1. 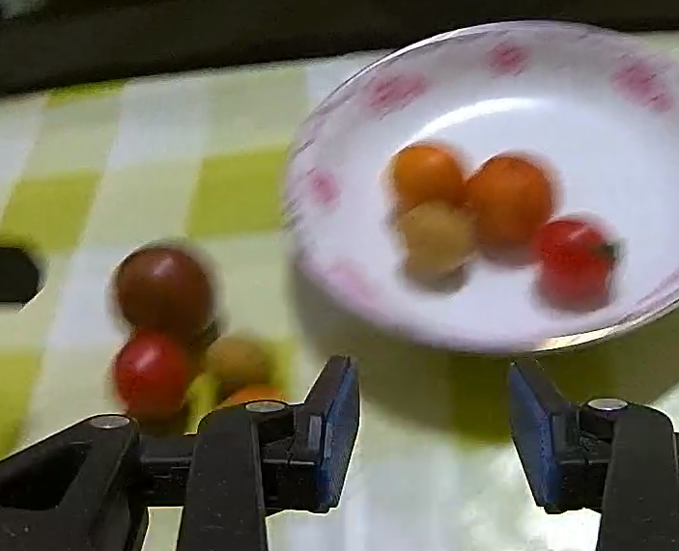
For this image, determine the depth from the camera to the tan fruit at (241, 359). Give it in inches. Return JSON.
{"estimate_in": 9.8}
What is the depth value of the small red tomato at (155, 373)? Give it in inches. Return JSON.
{"estimate_in": 9.6}
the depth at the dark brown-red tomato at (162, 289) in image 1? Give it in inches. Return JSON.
{"estimate_in": 10.1}
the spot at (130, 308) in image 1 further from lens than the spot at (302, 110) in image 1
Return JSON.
{"estimate": false}
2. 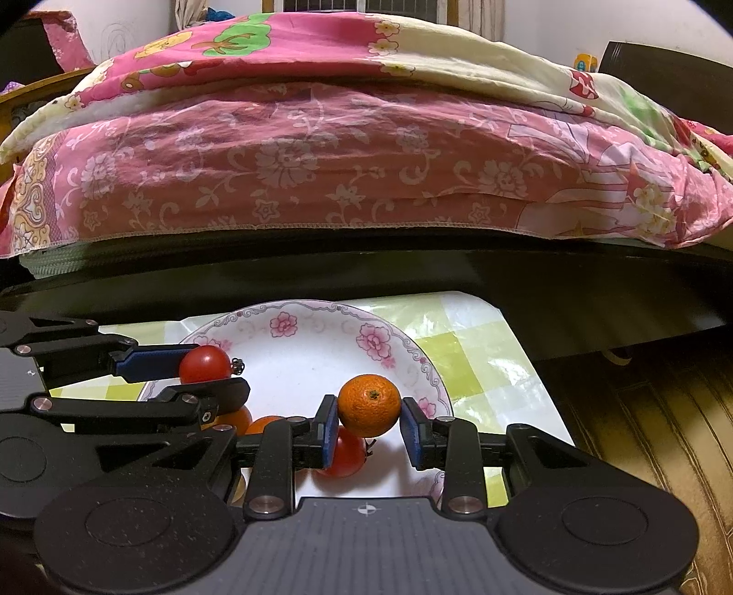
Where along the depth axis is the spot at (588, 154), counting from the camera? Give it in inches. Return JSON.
{"estimate_in": 8.8}
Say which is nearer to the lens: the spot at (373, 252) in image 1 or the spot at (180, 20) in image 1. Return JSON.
{"estimate": "spot at (373, 252) in image 1"}
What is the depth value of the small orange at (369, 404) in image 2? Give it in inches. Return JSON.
{"estimate_in": 5.2}
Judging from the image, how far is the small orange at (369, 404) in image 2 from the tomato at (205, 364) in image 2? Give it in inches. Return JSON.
{"estimate_in": 3.3}
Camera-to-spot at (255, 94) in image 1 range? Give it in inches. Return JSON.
{"estimate_in": 14.5}
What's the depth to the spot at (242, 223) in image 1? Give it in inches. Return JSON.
{"estimate_in": 12.6}
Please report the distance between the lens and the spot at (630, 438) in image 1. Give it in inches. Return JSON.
{"estimate_in": 3.4}
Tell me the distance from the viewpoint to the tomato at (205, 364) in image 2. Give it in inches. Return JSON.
{"estimate_in": 6.1}
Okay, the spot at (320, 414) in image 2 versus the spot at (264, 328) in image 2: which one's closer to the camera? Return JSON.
{"estimate": "spot at (320, 414) in image 2"}
